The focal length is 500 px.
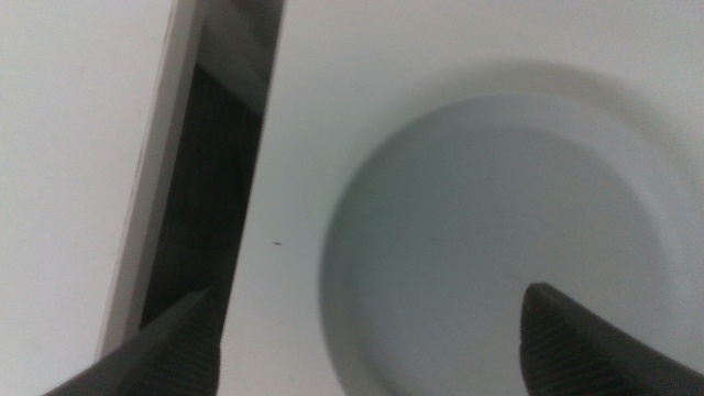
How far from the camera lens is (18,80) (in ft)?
0.844

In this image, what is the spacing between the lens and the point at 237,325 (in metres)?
0.248

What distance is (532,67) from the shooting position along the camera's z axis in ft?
0.835

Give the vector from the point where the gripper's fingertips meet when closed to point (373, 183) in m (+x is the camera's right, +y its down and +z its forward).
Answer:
(0.007, -0.039, 0.131)

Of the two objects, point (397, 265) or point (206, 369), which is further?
point (397, 265)

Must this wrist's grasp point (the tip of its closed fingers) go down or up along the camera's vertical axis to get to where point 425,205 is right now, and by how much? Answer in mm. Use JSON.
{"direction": "up", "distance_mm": 28}

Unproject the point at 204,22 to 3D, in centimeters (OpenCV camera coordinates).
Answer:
(-8.2, -9.7, 27.7)

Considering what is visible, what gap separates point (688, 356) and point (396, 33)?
0.215 meters

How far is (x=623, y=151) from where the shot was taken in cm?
25.2

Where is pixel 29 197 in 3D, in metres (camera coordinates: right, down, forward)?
(-0.163, 0.000, 0.253)

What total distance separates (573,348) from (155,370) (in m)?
0.075

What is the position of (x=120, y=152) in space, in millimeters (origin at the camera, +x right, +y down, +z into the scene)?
(-117, -23, 254)

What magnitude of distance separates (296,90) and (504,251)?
0.440ft

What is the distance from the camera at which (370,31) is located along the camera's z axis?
258 millimetres

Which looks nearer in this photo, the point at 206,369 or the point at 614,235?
the point at 206,369

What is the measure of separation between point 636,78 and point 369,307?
0.178 m

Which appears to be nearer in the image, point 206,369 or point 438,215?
point 206,369

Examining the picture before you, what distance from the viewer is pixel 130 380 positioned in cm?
8.0

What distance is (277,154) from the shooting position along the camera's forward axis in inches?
10.06

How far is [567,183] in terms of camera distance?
0.829 ft

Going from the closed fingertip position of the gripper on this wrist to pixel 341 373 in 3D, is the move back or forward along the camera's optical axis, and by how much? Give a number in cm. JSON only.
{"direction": "forward", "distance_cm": 12.0}

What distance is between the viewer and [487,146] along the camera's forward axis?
0.254m

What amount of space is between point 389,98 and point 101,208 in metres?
0.156

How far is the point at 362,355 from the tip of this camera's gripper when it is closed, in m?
0.132

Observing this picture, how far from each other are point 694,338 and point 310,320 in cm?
18.7
